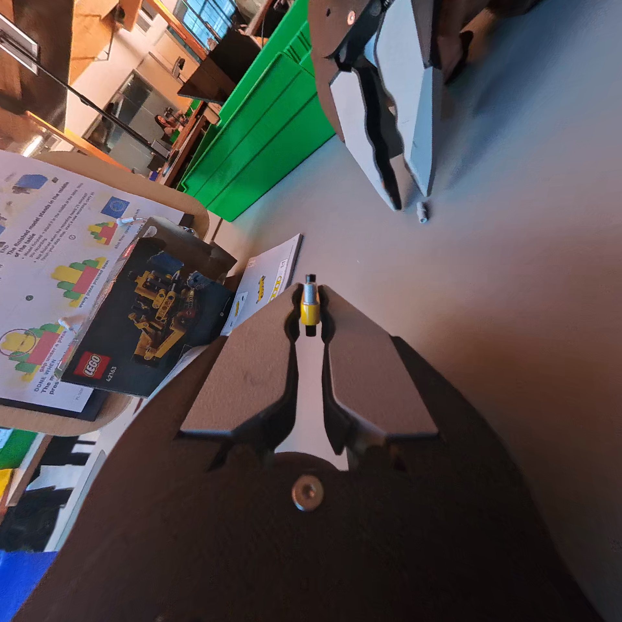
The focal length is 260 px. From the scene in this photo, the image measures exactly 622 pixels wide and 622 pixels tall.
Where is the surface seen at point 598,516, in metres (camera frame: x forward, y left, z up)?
(0.081, -0.089, -0.063)

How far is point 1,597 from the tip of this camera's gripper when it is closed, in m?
0.30

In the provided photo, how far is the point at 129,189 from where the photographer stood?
0.37m

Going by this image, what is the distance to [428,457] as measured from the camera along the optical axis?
0.06 m

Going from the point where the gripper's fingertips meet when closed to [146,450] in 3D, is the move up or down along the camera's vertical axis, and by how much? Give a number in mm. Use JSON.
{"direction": "down", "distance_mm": 47}

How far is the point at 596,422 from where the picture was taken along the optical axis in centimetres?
8.9

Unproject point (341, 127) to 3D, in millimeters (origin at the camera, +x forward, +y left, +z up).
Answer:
(193, -22, 136)

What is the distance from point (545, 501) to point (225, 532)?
108 millimetres

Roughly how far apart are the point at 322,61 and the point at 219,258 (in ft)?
0.77

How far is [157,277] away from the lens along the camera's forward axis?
267 mm

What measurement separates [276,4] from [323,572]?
3.77 metres

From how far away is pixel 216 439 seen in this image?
2.49 inches

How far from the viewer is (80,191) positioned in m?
0.35

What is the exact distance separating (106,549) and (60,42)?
248.94 inches

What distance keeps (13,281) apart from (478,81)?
1.607 feet

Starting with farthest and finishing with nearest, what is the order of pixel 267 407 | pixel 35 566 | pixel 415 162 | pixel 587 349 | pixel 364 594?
1. pixel 35 566
2. pixel 415 162
3. pixel 587 349
4. pixel 267 407
5. pixel 364 594

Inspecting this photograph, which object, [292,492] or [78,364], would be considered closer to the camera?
[292,492]

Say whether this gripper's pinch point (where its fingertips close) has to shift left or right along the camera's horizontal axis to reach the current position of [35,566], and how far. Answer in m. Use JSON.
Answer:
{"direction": "left", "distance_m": 0.222}

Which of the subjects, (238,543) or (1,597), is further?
(1,597)

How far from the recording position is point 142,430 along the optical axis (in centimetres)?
6.4

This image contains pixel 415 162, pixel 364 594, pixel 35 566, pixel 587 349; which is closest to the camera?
pixel 364 594

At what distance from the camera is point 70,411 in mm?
270

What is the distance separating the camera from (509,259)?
0.13 m

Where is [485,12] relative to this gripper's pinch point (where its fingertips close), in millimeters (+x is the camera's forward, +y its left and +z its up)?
(71, -149, 240)

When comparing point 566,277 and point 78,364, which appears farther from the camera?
point 78,364

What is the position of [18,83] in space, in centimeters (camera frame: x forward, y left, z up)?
(411.5, 460.5, 358.3)

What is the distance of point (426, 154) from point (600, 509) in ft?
0.58
